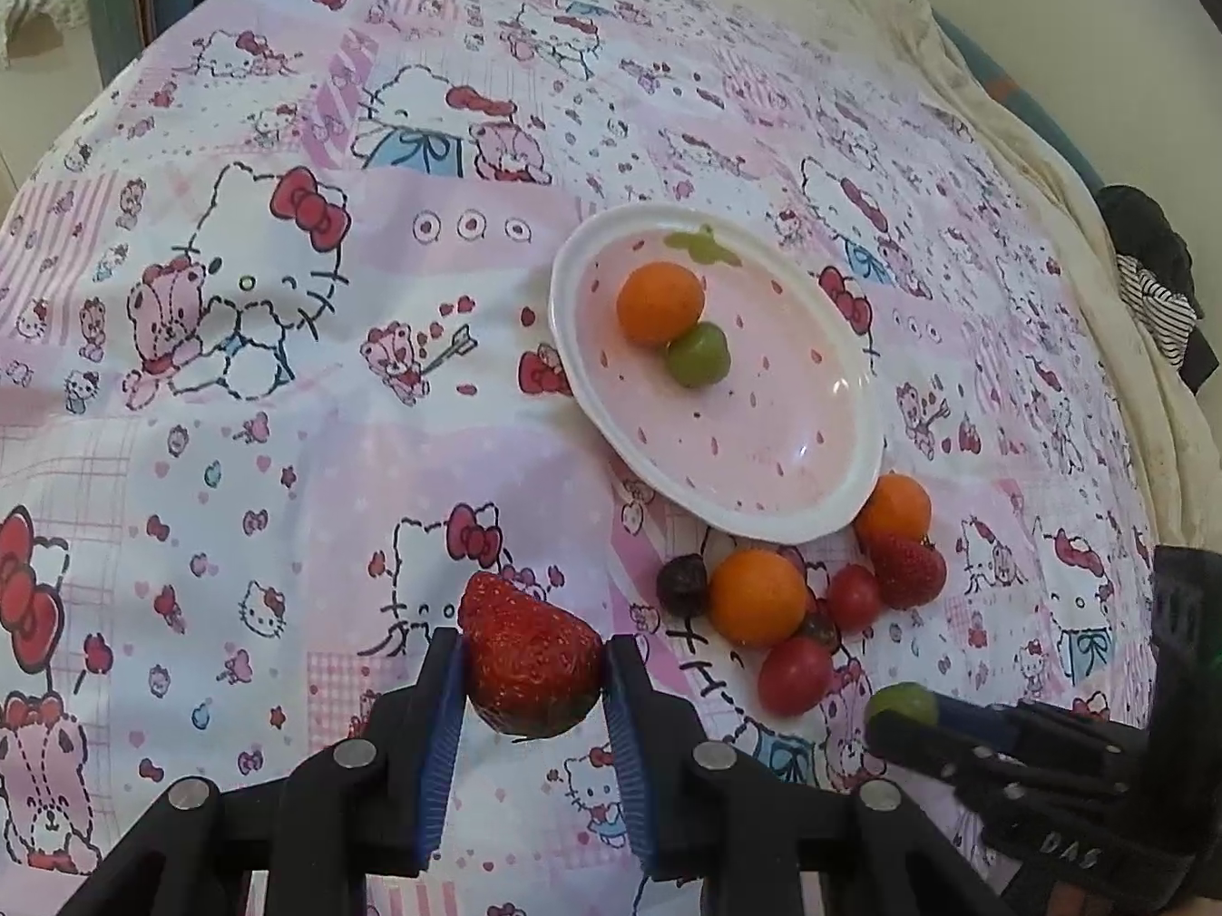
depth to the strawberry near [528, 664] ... 11.0cm.
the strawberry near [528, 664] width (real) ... 3.2cm.
